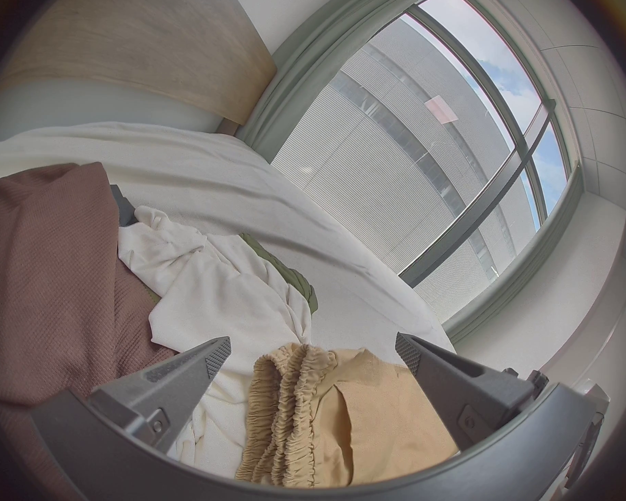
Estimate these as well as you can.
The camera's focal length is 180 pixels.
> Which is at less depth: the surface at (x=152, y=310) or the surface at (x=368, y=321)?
The surface at (x=152, y=310)
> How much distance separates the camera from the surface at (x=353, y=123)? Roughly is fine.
About 93 cm
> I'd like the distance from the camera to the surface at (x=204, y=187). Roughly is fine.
About 32 cm
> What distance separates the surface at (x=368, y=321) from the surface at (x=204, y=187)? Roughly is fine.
About 49 cm
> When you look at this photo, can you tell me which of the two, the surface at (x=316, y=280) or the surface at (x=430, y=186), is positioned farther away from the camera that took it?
The surface at (x=430, y=186)
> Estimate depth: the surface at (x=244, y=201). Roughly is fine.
About 40 cm
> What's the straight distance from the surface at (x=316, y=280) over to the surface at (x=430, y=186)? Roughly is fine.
About 118 cm
